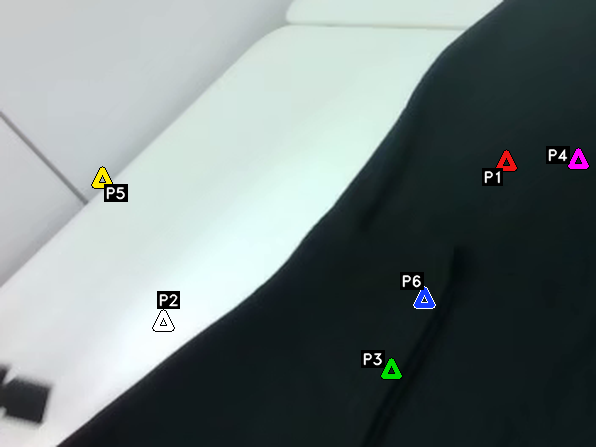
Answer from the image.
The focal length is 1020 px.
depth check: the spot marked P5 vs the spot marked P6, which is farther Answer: The spot marked P5
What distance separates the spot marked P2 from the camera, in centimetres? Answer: 57.6 cm
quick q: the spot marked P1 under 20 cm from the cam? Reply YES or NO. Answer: NO
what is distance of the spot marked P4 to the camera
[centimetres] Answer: 45.1 cm
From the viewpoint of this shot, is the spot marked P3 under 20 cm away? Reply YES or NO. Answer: NO
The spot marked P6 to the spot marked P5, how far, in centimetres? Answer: 39.6 cm
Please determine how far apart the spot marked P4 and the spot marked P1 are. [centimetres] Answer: 4.0 cm
